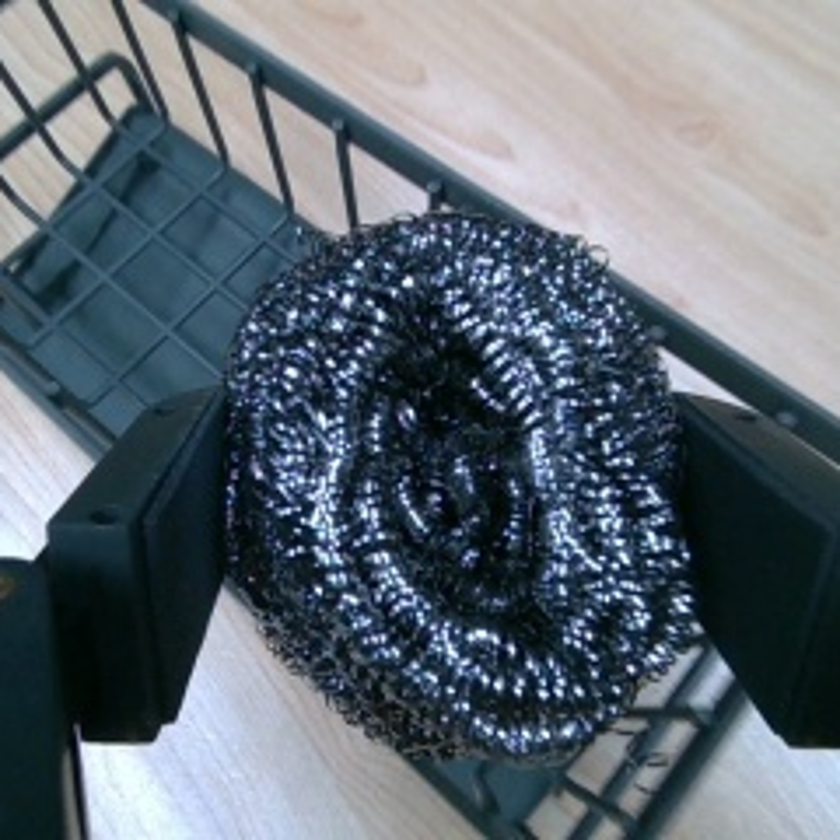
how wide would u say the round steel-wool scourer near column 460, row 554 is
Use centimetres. Roughly 5.2cm
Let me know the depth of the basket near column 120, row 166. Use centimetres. Roughly 23.8cm
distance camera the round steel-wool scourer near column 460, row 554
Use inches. Roughly 3.4in
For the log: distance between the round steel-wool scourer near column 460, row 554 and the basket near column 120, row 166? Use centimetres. Roughly 20.1cm
